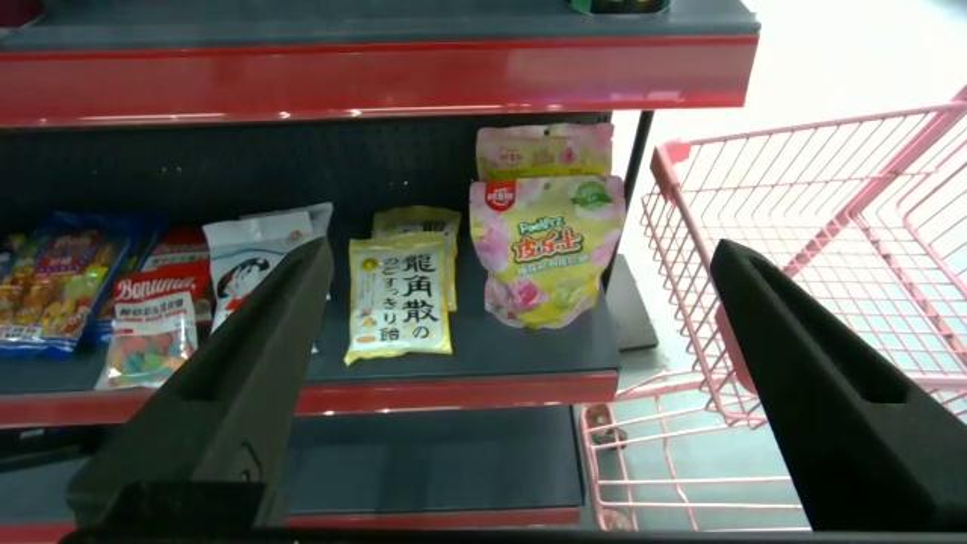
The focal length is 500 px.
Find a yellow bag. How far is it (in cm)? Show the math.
Location: (398, 302)
Opposite edges: (350, 300), (444, 295)
Span in pixels = sqrt((444 - 350)^2 + (300 - 295)^2) = 94 px
Physical span: about 12.1 cm
Depth = focal length * physical span / span in pixels = 500 * 12.1 / 94 = 64.4 cm
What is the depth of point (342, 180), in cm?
72.3
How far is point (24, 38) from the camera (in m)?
0.27
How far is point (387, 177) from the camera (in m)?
0.72
